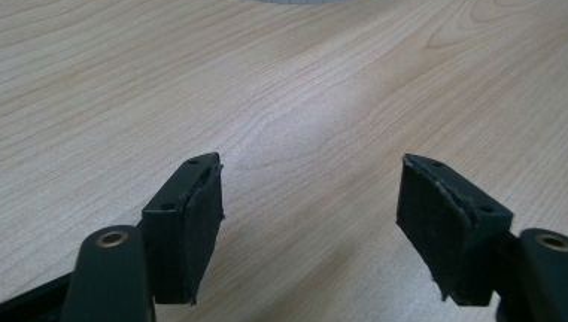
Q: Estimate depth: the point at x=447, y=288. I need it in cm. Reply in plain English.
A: The camera sees the point at x=447, y=288 at a depth of 7.5 centimetres.
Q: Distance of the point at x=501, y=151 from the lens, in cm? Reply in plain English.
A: Seen from the camera, the point at x=501, y=151 lies at a depth of 15.4 centimetres.
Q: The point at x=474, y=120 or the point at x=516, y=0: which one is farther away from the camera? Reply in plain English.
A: Comparing the point at x=474, y=120 with the point at x=516, y=0, the object at greater depth is the point at x=516, y=0.
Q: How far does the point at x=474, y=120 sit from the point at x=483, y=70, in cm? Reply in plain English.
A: The point at x=474, y=120 lies at a distance from the point at x=483, y=70 of about 3.7 centimetres.
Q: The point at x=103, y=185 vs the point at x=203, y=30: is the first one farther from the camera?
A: No.
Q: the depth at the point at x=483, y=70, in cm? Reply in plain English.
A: Measured from the camera, the point at x=483, y=70 is 17.8 centimetres away.
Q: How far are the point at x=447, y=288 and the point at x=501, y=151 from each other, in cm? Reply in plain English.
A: The point at x=501, y=151 lies at a distance from the point at x=447, y=288 of about 10.8 centimetres.
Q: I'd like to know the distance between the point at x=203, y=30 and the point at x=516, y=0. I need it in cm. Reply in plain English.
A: Going straight from the point at x=203, y=30 to the point at x=516, y=0 covers 20.7 centimetres.
